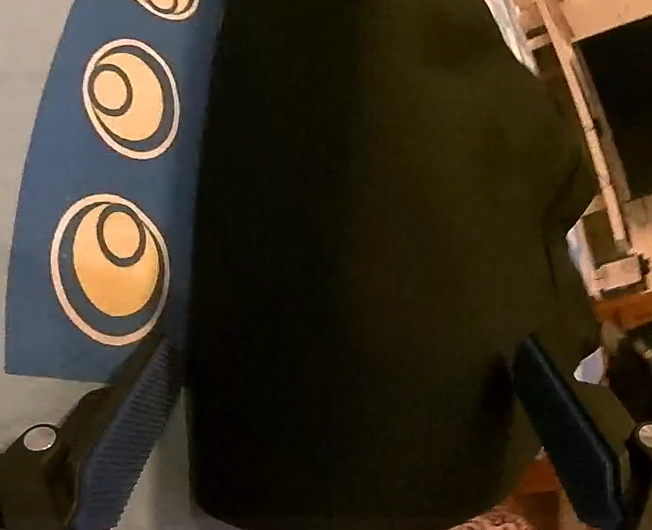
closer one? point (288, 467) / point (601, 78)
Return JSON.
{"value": "point (288, 467)"}
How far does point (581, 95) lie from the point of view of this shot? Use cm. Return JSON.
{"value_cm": 170.3}
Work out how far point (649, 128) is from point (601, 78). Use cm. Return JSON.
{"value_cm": 35.2}
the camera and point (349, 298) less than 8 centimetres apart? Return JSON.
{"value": false}
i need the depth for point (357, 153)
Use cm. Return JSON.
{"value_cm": 11.1}
